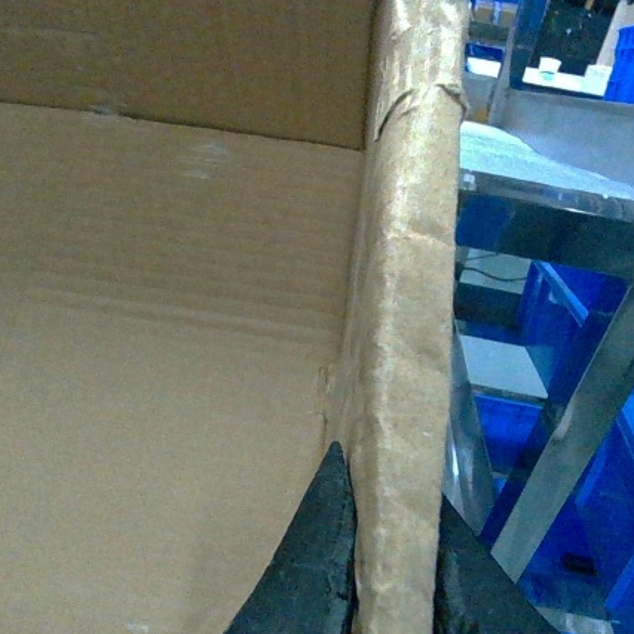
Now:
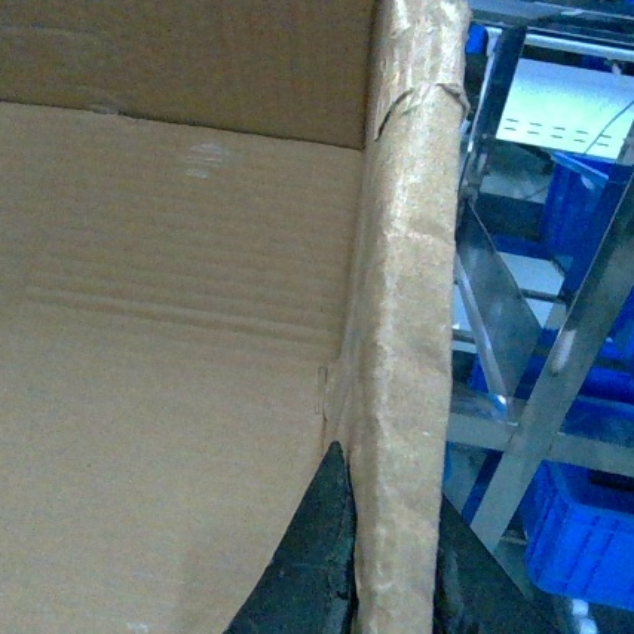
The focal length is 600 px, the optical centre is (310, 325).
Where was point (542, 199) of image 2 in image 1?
[519, 291]
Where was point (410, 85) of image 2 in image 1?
moved
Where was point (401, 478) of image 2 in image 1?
on the gripper
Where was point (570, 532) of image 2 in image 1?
out of view
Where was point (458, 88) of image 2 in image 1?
on the gripper
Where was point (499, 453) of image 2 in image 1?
hidden
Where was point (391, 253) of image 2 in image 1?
moved
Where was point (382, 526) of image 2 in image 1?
on the gripper
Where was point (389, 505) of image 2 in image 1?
on the gripper
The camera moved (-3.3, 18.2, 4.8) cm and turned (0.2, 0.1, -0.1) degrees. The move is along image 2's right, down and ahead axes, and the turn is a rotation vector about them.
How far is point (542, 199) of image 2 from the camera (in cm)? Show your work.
Same point in image 1: (519, 291)
Lens distortion: small
With the camera's turn undone = (519, 291) rotated by (-0.2, -0.1, 0.1) degrees = (518, 293)
Parallax in y = 293 − 199 = 94 px
Pixels from centre = 293 − 325 = -32 px
Depth = (focal length × move down − pixels from centre × move ahead) / parallax = (600 × 18.2 − (-32) × 4.8) / 94 = (10920 − (-153.6)) / 94 = 11073.6 / 94 = 117.8 cm
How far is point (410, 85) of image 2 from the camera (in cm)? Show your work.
Same point in image 1: it moved, so can't triangulate
Estimated depth ≈ 9.3 cm
